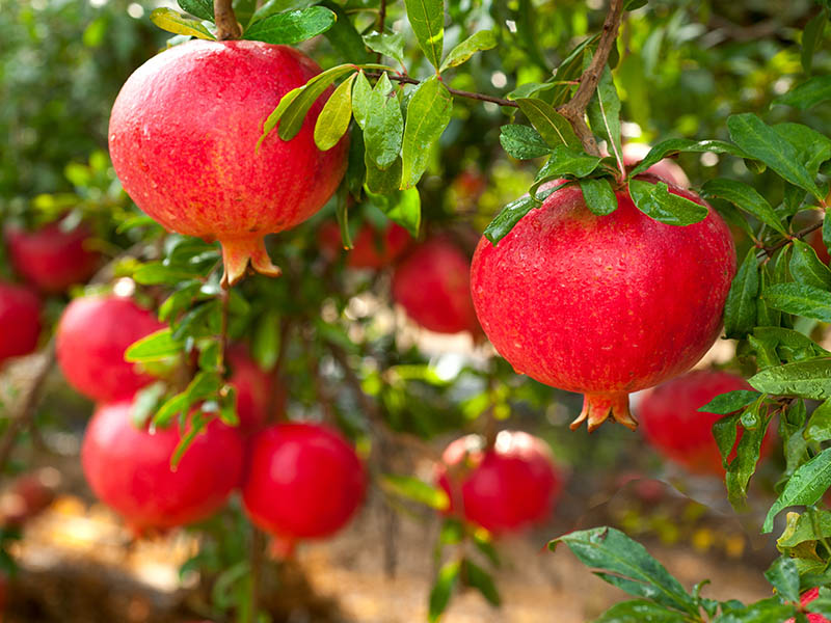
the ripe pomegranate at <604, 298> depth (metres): 0.449
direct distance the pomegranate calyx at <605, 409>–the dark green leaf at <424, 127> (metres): 0.134
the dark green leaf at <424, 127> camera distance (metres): 0.455
